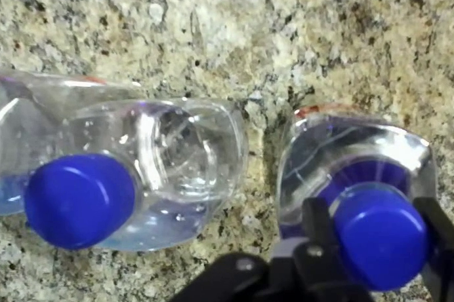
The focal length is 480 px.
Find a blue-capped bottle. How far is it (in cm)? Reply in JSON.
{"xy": [358, 163], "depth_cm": 18.4}
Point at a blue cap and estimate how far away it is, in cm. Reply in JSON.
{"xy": [81, 187], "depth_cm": 14.9}
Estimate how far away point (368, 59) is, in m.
0.309
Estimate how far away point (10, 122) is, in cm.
19.2
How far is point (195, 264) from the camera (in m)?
0.344
